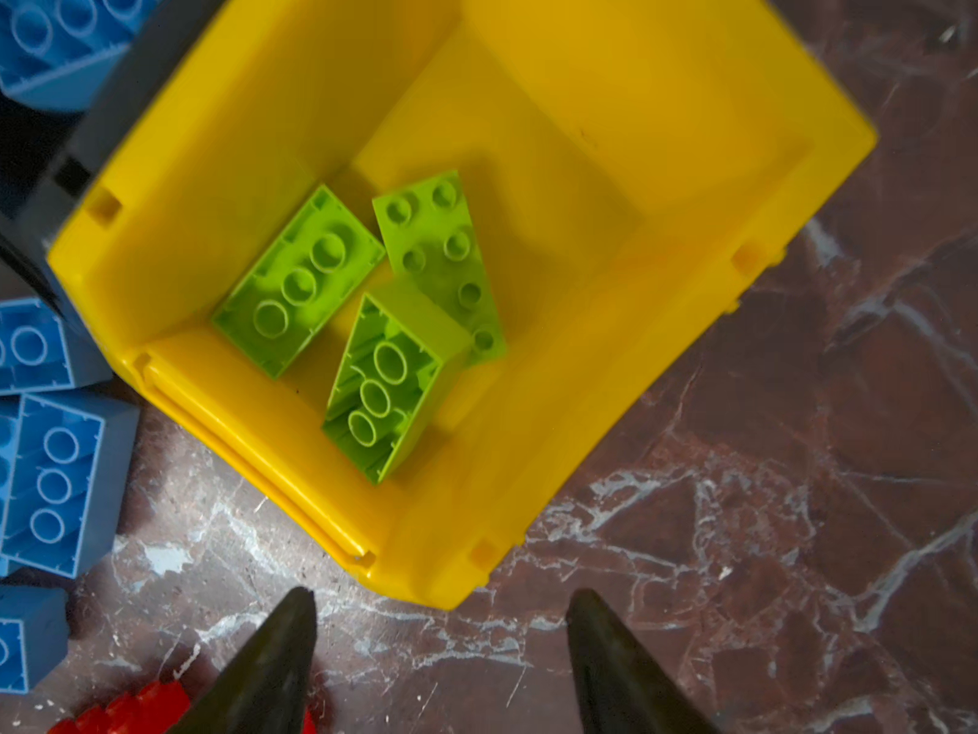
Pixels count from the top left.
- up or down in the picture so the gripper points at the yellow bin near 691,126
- Up.
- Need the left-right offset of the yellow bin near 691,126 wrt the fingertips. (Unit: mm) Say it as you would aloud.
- Right sixty-six millimetres.
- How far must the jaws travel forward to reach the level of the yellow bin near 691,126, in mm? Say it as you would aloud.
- Sixty-two millimetres.
